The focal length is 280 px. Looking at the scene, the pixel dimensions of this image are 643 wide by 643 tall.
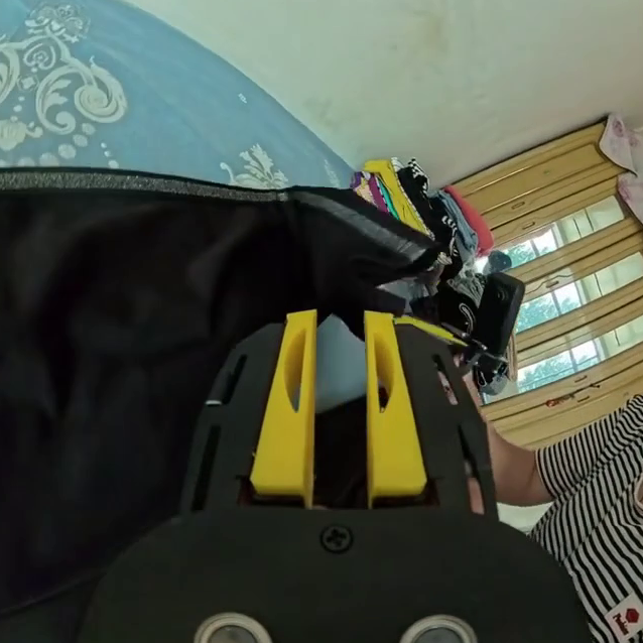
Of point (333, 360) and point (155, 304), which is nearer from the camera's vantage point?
point (155, 304)

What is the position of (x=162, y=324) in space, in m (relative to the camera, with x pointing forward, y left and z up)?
(0.207, 0.127, -0.002)

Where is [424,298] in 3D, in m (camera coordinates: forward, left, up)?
(1.037, -0.395, 0.088)

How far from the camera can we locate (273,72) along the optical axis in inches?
22.49

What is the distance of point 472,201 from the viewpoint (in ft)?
4.886

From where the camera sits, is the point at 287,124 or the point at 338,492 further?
the point at 287,124

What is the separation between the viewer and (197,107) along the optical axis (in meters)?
0.346

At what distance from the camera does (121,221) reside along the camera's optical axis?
0.198m

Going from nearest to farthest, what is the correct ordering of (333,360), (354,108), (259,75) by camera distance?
(333,360)
(259,75)
(354,108)

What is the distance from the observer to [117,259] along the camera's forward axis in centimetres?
18.8

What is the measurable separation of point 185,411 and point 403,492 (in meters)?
0.184

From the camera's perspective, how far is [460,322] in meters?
0.974

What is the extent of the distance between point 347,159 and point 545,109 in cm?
112.3

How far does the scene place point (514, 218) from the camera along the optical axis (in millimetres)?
1363

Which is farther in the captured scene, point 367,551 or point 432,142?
point 432,142

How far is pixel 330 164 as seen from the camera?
857 mm

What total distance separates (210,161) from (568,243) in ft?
6.074

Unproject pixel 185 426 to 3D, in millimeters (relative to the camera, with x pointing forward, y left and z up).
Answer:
(191, 102, -78)

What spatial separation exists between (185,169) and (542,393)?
196.7cm

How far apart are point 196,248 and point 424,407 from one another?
0.858 ft

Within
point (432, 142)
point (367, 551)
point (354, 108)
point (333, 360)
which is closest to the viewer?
point (367, 551)

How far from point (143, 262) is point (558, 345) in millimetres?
1924

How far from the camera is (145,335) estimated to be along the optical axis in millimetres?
191
